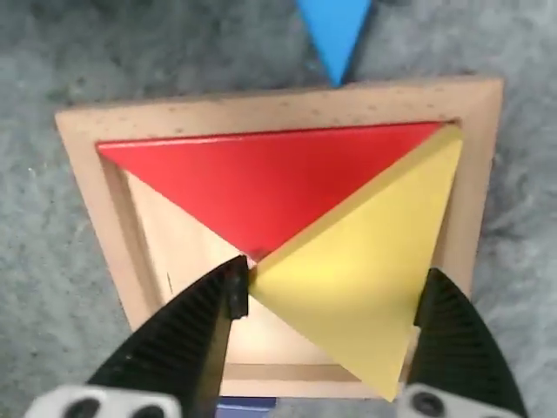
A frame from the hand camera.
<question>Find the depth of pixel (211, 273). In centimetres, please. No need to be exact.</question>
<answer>11</answer>
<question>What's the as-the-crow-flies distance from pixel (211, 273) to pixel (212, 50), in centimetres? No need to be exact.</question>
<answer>6</answer>
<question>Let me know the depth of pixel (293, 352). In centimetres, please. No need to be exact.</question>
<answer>17</answer>
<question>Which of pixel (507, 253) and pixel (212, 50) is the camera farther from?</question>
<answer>pixel (507, 253)</answer>
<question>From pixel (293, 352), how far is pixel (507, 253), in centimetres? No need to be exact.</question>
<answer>9</answer>
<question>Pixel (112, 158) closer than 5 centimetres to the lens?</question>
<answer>no</answer>
